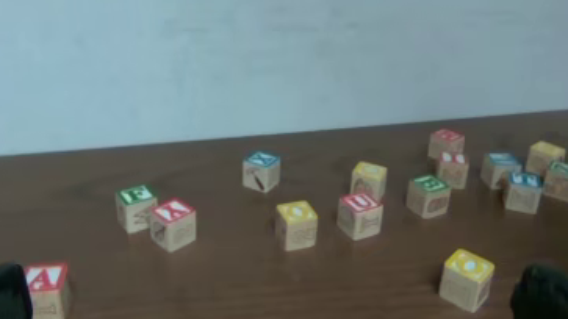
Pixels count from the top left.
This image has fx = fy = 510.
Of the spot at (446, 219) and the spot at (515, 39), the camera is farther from the spot at (515, 39).
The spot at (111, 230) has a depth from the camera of 47.0 cm.
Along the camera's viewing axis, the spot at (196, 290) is 40.6 cm out.
